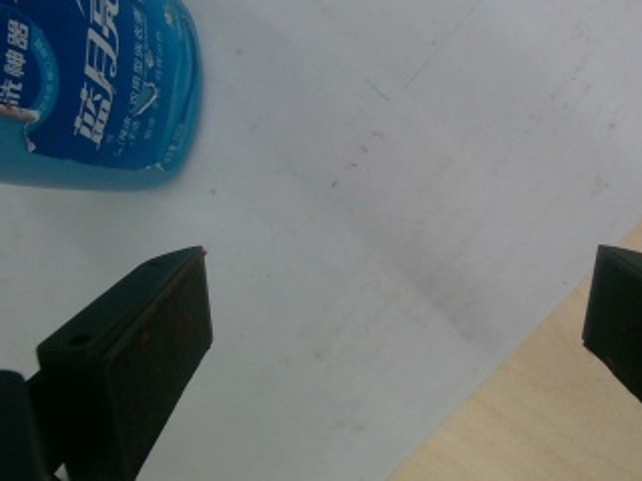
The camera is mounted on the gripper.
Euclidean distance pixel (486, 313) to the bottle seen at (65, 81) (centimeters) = 22.3
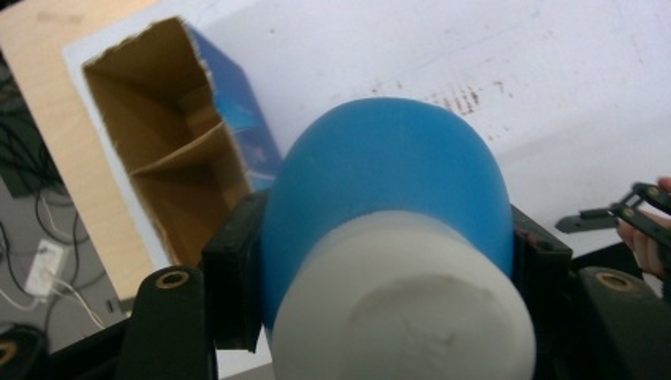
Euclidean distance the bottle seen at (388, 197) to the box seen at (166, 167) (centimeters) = 30.0
